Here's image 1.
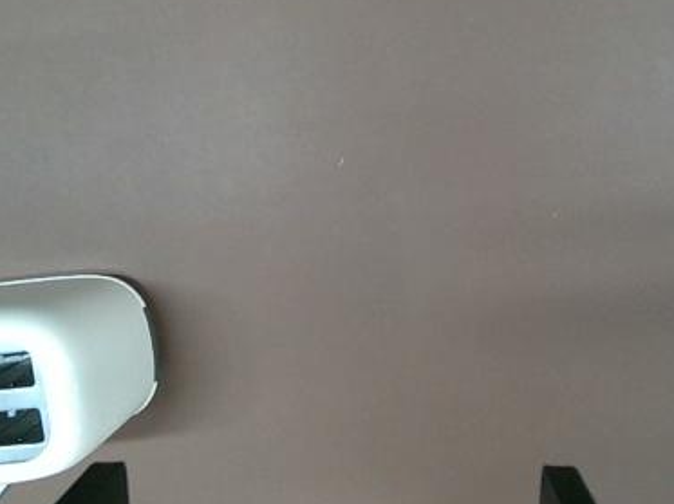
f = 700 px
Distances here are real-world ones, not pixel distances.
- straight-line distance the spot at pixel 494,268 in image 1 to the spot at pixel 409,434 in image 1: 17.5 cm.
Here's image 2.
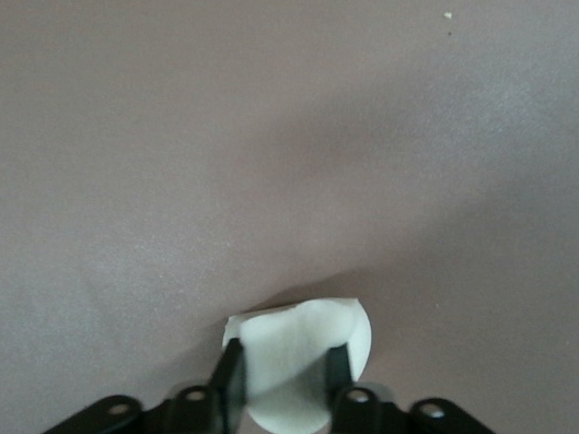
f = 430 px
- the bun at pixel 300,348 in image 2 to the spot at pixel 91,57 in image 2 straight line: 14.3 cm.
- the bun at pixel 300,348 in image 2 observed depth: 15.0 cm.
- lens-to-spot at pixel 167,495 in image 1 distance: 68.2 cm.
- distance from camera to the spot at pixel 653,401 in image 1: 63.3 cm.
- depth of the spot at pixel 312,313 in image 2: 15.5 cm.
